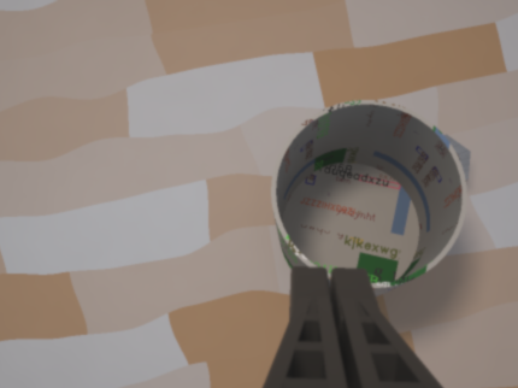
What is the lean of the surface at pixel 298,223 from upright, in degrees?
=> Approximately 90 degrees.
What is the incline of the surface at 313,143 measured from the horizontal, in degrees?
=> Approximately 89 degrees.
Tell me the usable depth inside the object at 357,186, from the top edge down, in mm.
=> Approximately 84 millimetres.
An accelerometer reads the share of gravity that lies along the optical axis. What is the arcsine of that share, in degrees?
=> Approximately 74 degrees.
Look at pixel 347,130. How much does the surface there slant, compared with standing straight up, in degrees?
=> Approximately 1 degree.
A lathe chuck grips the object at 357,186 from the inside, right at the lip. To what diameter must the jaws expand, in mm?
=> Approximately 88 millimetres.
